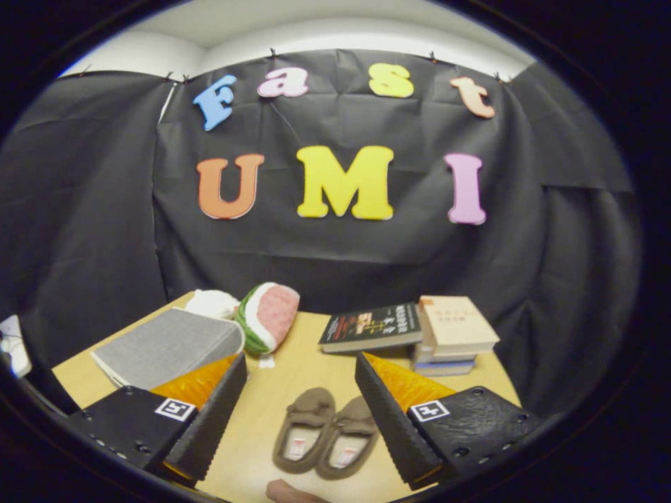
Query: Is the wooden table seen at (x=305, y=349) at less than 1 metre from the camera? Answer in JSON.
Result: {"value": true}
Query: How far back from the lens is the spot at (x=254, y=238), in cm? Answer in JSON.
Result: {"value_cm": 87.0}
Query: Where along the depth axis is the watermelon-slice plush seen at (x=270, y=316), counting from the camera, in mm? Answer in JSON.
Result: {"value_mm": 528}
